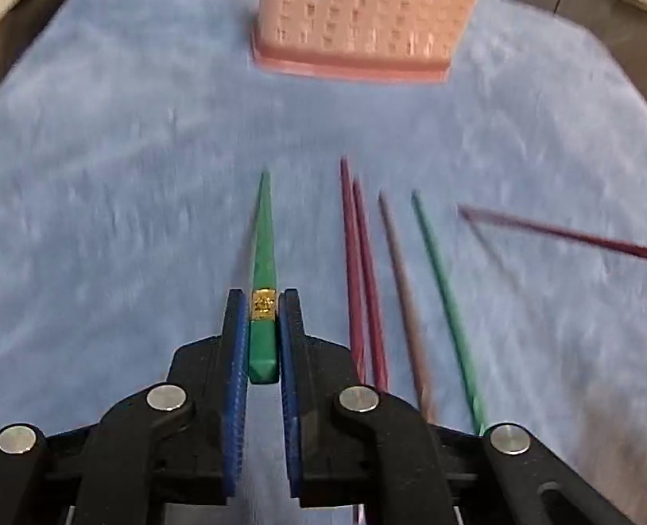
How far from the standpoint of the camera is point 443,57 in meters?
0.412

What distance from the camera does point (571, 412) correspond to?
0.918 ft

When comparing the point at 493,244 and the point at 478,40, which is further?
the point at 478,40

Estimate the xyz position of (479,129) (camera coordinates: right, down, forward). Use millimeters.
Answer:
(139, -111, 404)

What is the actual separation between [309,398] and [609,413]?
0.296 m

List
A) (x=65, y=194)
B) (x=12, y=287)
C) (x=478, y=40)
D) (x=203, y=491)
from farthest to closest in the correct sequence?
(x=478, y=40)
(x=65, y=194)
(x=12, y=287)
(x=203, y=491)

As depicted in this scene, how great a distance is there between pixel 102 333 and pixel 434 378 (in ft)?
0.614

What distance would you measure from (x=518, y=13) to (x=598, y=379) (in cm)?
50.4

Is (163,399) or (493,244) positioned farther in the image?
(493,244)

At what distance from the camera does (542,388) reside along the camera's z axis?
28.5 centimetres

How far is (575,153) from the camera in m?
0.419

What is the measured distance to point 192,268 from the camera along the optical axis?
0.913ft

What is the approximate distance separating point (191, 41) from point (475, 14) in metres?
0.362

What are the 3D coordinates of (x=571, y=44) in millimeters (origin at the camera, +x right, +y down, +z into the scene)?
(347, -274, 554)

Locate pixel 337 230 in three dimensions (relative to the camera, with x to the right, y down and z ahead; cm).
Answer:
(0.9, -2.0, 31.5)

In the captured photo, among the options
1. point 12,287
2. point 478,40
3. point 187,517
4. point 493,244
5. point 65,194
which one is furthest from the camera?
point 478,40

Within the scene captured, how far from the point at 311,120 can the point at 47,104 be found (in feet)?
0.684

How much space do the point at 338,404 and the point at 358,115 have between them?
33.4 cm

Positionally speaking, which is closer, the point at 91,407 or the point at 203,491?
the point at 203,491

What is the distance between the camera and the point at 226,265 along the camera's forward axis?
0.284 m

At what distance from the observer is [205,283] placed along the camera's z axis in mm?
275

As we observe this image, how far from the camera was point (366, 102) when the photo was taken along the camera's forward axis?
39.0 centimetres

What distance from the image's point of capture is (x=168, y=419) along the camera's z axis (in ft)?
0.242
